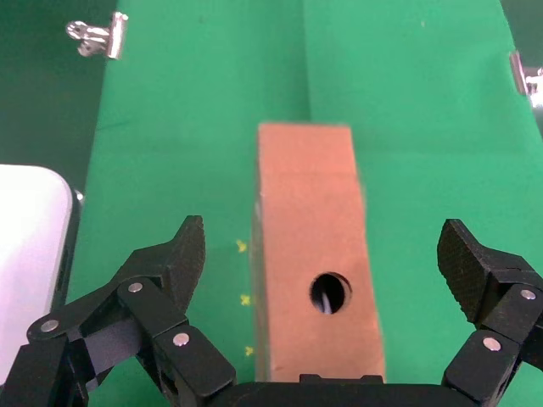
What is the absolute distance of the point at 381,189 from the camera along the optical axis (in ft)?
1.469

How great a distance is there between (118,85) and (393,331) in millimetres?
465

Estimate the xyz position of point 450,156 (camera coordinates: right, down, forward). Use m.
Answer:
(0.230, -0.061, 0.460)

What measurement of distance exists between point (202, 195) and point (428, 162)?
11.21 inches

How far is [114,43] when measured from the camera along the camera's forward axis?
535 millimetres

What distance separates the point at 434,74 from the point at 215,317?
43.2cm

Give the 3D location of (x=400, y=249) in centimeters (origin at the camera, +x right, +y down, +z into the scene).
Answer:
(15.2, 5.4, 42.2)

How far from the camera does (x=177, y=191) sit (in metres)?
0.453

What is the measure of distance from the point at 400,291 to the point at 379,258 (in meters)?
0.043

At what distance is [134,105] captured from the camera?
0.499 m

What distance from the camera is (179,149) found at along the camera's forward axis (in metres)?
0.473

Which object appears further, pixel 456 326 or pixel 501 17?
pixel 501 17

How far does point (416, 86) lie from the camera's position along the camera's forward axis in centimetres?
49.6

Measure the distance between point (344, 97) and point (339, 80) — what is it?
0.027 m

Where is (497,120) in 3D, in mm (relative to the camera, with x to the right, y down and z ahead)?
(305, -112, 475)

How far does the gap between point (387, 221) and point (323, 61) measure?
24.2 centimetres

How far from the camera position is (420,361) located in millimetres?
378

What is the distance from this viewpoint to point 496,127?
47.1 centimetres

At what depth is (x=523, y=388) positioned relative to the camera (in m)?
0.366

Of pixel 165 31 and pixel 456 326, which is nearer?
pixel 456 326
